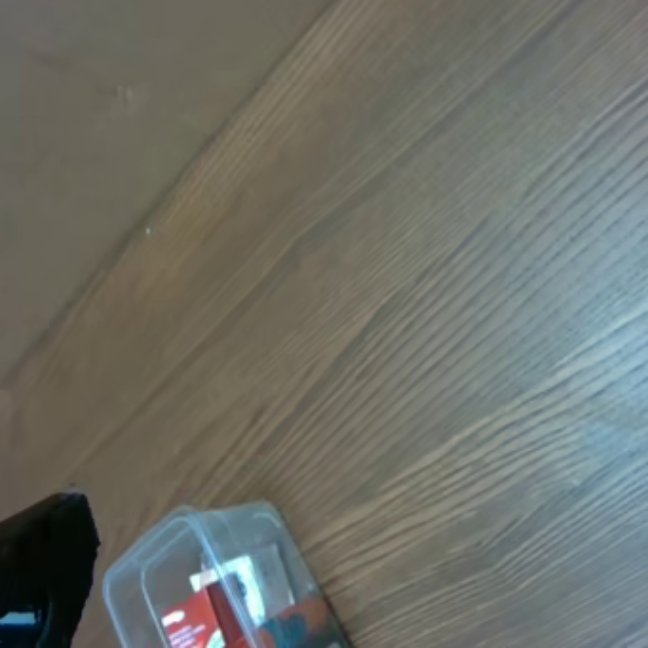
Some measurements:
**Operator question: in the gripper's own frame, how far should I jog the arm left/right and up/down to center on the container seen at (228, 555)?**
The in-plane displacement from the gripper axis to the container seen at (228, 555) amounts to 0.114 meters left and 0.293 meters down.

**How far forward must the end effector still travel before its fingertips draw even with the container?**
The along-axis distance from the fingertips to the container works out to 0.269 meters.

